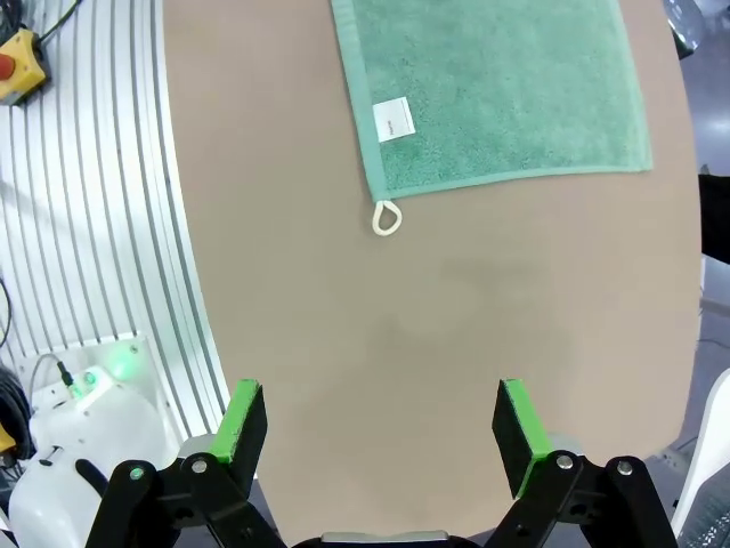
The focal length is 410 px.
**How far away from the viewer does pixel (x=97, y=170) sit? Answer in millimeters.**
~426mm.

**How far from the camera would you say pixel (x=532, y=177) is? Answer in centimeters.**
~36.9cm.

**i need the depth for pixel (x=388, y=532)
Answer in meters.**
~0.421m.

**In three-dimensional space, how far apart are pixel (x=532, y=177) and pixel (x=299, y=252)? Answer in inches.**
~9.1in.

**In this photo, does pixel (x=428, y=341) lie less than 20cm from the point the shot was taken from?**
No.

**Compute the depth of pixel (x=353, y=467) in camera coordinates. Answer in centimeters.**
~39.7cm.

